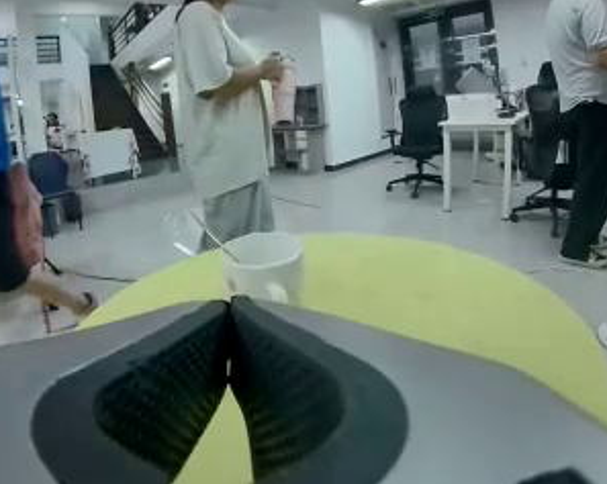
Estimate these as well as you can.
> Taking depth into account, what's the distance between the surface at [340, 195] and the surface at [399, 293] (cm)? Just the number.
324
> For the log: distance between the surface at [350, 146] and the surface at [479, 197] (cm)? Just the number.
244
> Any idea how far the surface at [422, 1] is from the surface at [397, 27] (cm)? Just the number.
85
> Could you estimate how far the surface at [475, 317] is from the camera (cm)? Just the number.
42
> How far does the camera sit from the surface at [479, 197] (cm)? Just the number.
317
